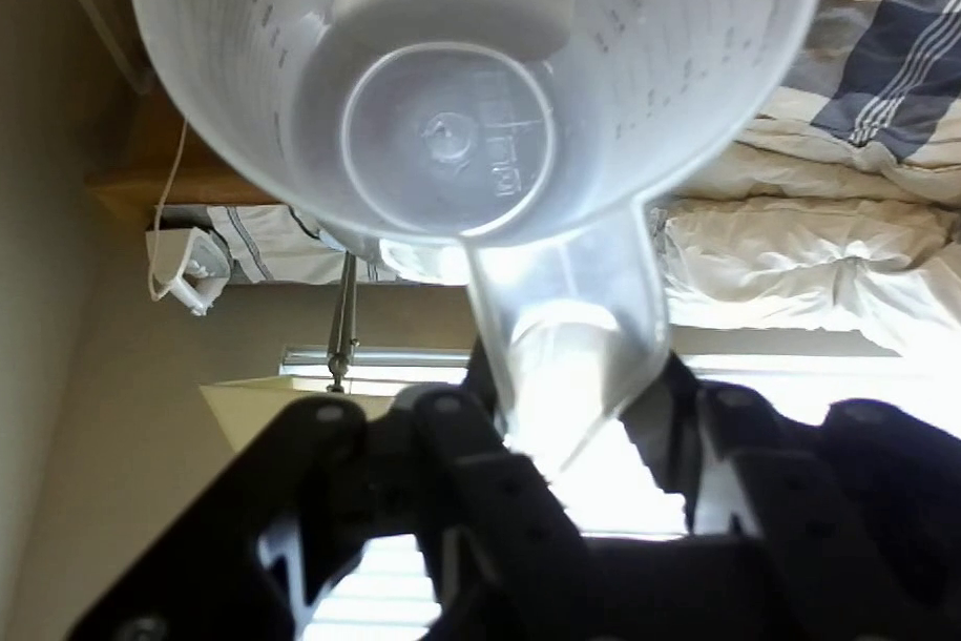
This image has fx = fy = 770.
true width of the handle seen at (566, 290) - 3 cm
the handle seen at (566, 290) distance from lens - 15 cm
